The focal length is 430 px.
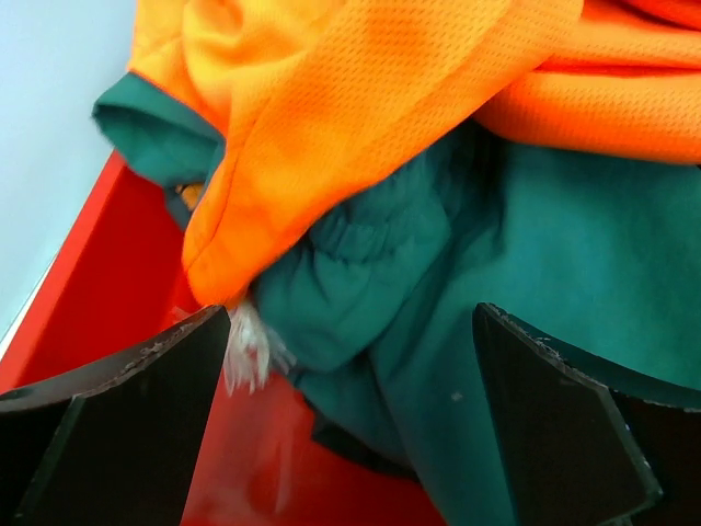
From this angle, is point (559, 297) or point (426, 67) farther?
point (559, 297)

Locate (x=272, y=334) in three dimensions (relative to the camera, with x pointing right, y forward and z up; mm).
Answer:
(-31, 162, -28)

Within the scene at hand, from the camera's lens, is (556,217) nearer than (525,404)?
No

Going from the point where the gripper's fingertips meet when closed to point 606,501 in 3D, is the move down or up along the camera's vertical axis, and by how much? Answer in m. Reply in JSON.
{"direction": "down", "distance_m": 0.024}

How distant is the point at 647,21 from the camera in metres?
0.12

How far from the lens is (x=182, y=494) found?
11.0cm

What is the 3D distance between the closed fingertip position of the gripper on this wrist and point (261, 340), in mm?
40

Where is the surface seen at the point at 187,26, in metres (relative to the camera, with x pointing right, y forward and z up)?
(-0.073, 0.186, 0.102)

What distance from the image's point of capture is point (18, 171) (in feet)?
1.07

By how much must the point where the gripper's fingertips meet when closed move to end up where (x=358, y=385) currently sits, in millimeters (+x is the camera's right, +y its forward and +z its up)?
(4, 27, -34)

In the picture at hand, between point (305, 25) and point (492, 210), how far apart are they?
0.298 ft

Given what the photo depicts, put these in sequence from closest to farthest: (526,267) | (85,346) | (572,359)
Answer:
(572,359)
(526,267)
(85,346)

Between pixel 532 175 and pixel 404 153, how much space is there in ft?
0.22

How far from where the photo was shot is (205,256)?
148 millimetres

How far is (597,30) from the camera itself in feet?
0.38

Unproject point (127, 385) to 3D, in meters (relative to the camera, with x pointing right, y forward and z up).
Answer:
(-0.045, 0.083, -0.024)

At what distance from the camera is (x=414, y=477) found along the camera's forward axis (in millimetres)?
193

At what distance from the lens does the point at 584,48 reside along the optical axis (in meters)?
0.12

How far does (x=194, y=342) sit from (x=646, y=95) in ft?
0.45

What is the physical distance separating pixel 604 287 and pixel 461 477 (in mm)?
74

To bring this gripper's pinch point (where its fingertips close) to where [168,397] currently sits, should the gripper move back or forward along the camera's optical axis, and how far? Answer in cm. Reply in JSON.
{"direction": "back", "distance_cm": 4.8}

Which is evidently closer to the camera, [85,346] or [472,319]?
[472,319]

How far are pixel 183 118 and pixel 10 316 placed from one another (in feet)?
0.69

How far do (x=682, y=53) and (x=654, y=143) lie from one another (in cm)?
2.3

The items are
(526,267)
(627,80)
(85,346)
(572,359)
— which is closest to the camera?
(572,359)

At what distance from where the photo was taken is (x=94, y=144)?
1.293ft

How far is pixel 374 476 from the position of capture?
19.8cm
